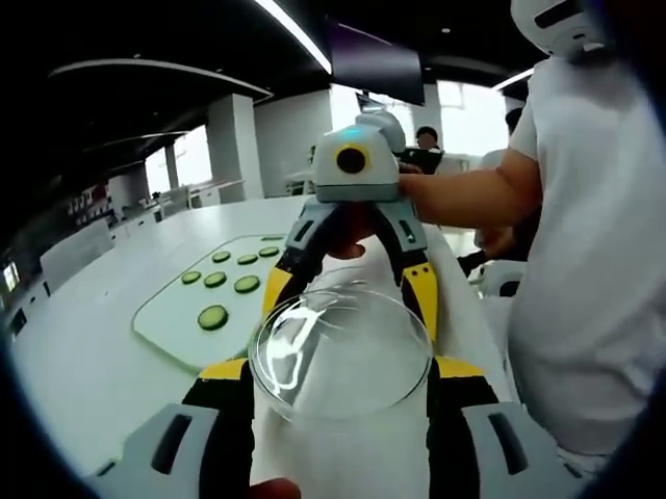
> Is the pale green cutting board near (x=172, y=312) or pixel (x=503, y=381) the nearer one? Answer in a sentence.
For the pale green cutting board near (x=172, y=312) versus pixel (x=503, y=381), closer to the camera is pixel (x=503, y=381).
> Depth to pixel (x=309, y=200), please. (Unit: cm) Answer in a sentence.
Along the camera's viewing axis, pixel (x=309, y=200) is 21.1 cm out.
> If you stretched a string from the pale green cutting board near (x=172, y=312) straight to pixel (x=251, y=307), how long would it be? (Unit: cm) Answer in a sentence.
The actual distance between the pale green cutting board near (x=172, y=312) and pixel (x=251, y=307) is close to 10.8 cm.
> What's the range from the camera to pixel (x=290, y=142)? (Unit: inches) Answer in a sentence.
The camera sees pixel (x=290, y=142) at a depth of 172.5 in.
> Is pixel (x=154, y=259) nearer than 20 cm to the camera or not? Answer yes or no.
no
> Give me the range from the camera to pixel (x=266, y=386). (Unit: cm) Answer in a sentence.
From the viewpoint of this photo, pixel (x=266, y=386) is 9.3 cm away.
